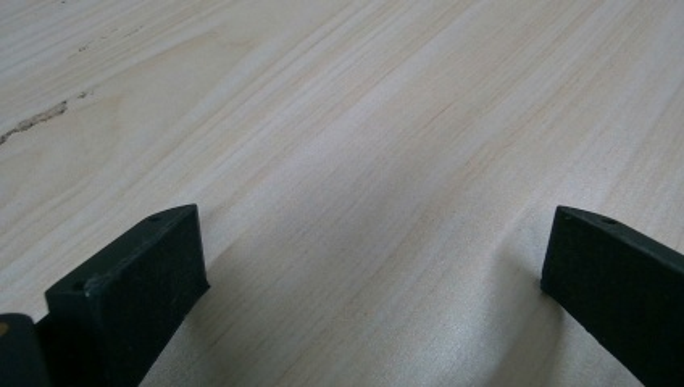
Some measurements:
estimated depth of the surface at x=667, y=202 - 111 mm.
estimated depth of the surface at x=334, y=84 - 132 mm.
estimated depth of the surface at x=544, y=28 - 146 mm.
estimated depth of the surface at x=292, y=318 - 96 mm.
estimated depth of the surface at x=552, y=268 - 84 mm.
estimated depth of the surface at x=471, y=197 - 112 mm.
